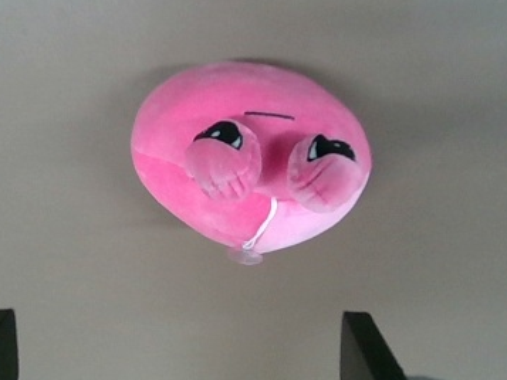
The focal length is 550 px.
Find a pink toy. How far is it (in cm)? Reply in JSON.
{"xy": [244, 148], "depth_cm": 33.5}
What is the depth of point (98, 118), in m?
0.510
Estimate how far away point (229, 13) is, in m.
0.485
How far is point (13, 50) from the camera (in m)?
0.492
